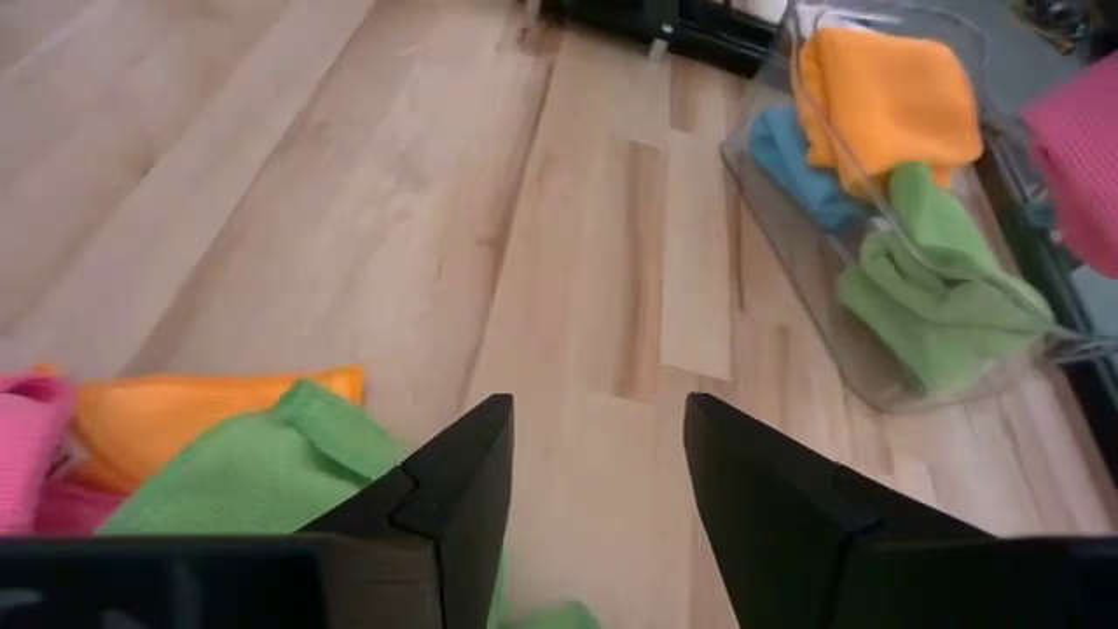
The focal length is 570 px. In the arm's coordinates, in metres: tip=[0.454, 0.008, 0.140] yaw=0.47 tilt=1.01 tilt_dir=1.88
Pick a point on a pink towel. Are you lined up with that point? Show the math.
Pink towel: at (1073, 114)
Spot straight below the gripper: (487, 573)
Gap right in the image ≈ 0.216 m
Gap up in the image ≈ 0.164 m
Image right, in the arm's axes = (cos(yaw), sin(yaw)) = (cos(0.47), sin(0.47)) = (0.892, 0.453)
Image up, in the arm's axes = (-sin(yaw), cos(yaw)) = (-0.453, 0.892)
Move = gap right × image right + gap up × image up = 0.216 × (0.892, 0.453) + 0.164 × (-0.453, 0.892) = (0.118, 0.244) m
Goal = tip + move = (0.454, 0.008) + (0.118, 0.244) = (0.572, 0.252) m
Distance to move = √(0.118² + 0.244²) = 0.271 m
Lined up (within 0.02 m)? 0.271 ≥ 0.02, so no
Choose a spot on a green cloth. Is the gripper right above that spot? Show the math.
Green cloth: at (956, 315)
Spot straight below the gripper: (487, 573)
Gap right in the image ≈ 0.233 m
Gap up in the image ≈ 0.130 m
Image right, in the arm's axes = (cos(yaw), sin(yaw)) = (cos(0.47), sin(0.47)) = (0.892, 0.453)
Image up, in the arm's axes = (-sin(yaw), cos(yaw)) = (-0.453, 0.892)
Move = gap right × image right + gap up × image up = 0.233 × (0.892, 0.453) + 0.130 × (-0.453, 0.892) = (0.149, 0.222) m
Goal = tip + move = (0.454, 0.008) + (0.149, 0.222) = (0.603, 0.230) m
Distance to move = √(0.149² + 0.222²) = 0.267 m
Lined up (within 0.02 m)? 0.267 ≥ 0.02, so no
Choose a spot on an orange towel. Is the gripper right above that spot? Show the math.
Orange towel: at (886, 86)
Spot straight below the gripper: (487, 573)
Gap right in the image ≈ 0.216 m
Gap up in the image ≈ 0.278 m
Image right, in the arm's axes = (cos(yaw), sin(yaw)) = (cos(0.47), sin(0.47)) = (0.892, 0.453)
Image up, in the arm's axes = (-sin(yaw), cos(yaw)) = (-0.453, 0.892)
Move = gap right × image right + gap up × image up = 0.216 × (0.892, 0.453) + 0.278 × (-0.453, 0.892) = (0.067, 0.346) m
Goal = tip + move = (0.454, 0.008) + (0.067, 0.346) = (0.521, 0.354) m
Distance to move = √(0.067² + 0.346²) = 0.352 m
Lined up (within 0.02 m)? 0.352 ≥ 0.02, so no
